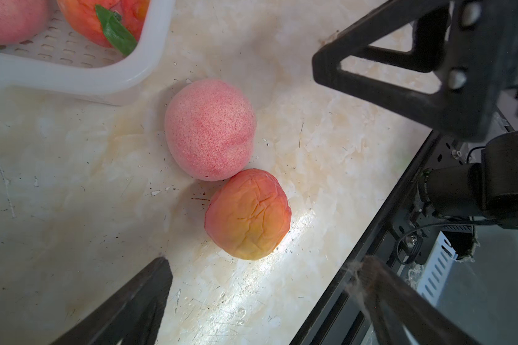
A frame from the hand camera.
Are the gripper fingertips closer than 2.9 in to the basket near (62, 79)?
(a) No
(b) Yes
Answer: a
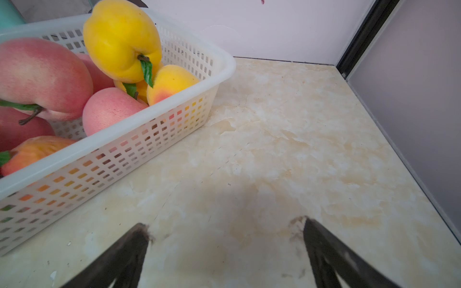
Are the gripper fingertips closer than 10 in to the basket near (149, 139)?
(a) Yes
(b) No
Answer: a
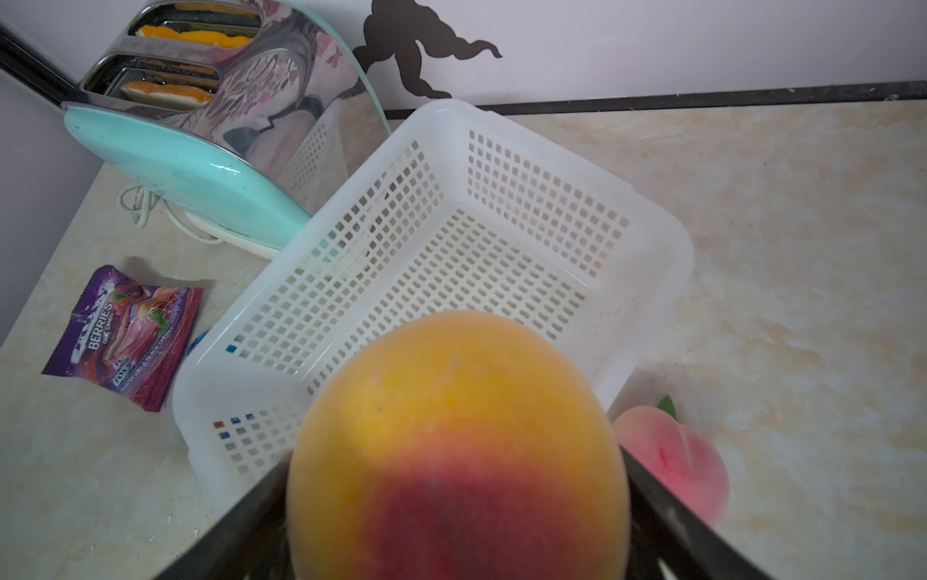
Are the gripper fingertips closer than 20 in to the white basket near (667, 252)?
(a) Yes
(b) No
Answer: a
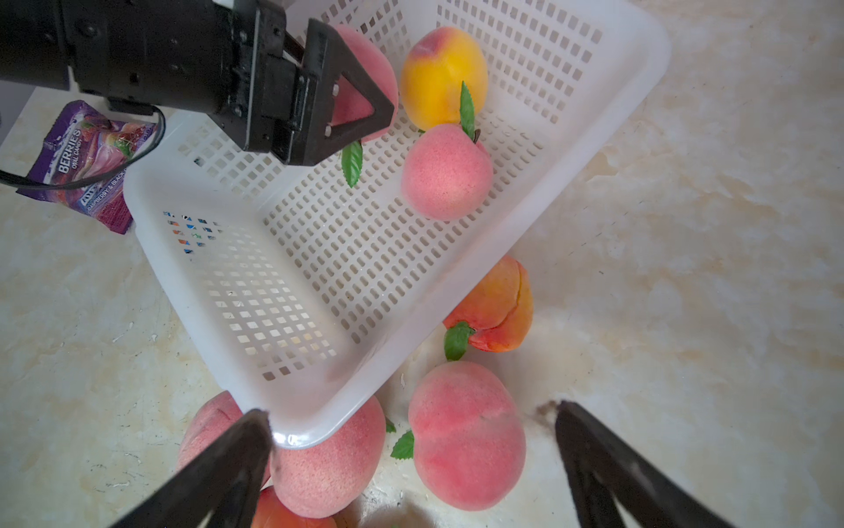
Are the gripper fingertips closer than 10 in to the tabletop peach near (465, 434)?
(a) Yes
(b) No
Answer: a
